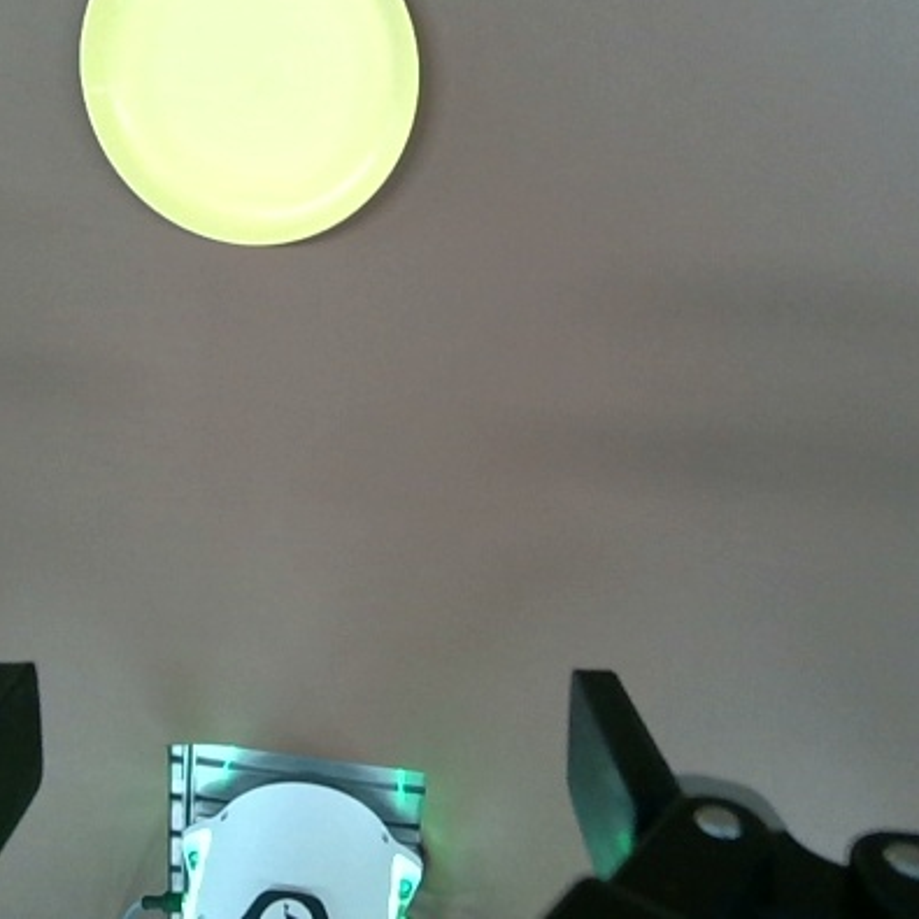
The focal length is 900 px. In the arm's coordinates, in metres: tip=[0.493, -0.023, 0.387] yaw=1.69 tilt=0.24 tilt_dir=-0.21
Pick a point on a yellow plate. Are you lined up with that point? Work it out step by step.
Yellow plate: at (245, 47)
Going straight down, the gripper lands at: (398, 246)
Offset right in the image ≈ -0.084 m
Offset up in the image ≈ 0.111 m
Image right, in the arm's axes = (cos(yaw), sin(yaw)) = (cos(1.69), sin(1.69)) = (-0.119, 0.993)
Image up, in the arm's axes = (-sin(yaw), cos(yaw)) = (-0.993, -0.119)
Move = offset right × image right + offset up × image up = -0.084 × (-0.119, 0.993) + 0.111 × (-0.993, -0.119) = (-0.100, -0.097) m
Target = tip + move = (0.493, -0.023) + (-0.100, -0.097) = (0.393, -0.120) m
Length of the move = √((-0.100)² + (-0.097)²) = 0.139 m
Lined up (within 0.02 m)? 0.139 ≥ 0.02, so no
